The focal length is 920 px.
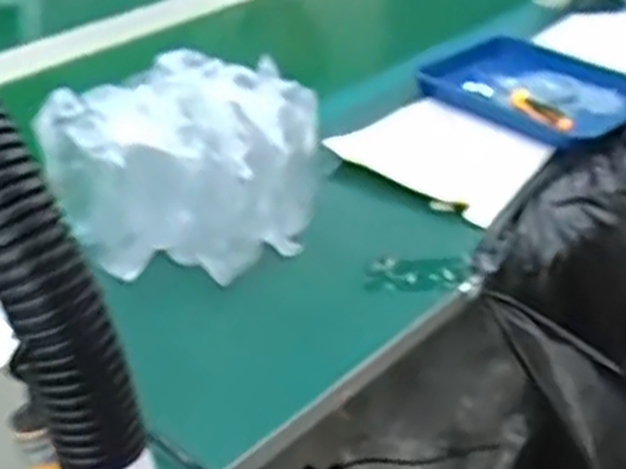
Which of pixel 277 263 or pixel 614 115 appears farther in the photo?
pixel 614 115

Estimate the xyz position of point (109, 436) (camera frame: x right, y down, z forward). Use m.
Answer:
(-0.060, 0.060, 0.270)

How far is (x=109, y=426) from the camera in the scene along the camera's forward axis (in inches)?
10.59

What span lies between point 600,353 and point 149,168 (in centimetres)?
35.8

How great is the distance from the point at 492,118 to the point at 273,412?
14.47 inches

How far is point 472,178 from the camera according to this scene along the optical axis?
0.945 m

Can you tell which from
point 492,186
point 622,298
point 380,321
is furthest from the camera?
point 492,186

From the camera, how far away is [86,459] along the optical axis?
271 mm

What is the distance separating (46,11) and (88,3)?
7.6 centimetres

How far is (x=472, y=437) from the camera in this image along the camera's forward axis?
146.1 cm

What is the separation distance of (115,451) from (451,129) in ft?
2.316

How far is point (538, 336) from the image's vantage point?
67.8 cm

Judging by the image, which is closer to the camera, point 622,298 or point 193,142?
point 193,142

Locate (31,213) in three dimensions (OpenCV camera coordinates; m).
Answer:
(-0.078, -0.006, 0.251)

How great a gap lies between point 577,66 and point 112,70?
795mm

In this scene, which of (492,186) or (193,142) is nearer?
(193,142)

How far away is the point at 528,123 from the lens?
0.879 meters

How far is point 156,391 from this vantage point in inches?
28.84

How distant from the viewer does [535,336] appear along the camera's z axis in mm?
675

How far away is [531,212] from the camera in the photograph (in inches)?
29.19

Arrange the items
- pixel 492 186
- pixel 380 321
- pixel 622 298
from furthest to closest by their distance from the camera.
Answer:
pixel 492 186, pixel 622 298, pixel 380 321

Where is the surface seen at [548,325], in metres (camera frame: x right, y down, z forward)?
(0.173, 0.067, 0.678)

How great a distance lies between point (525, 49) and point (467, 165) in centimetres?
18.1
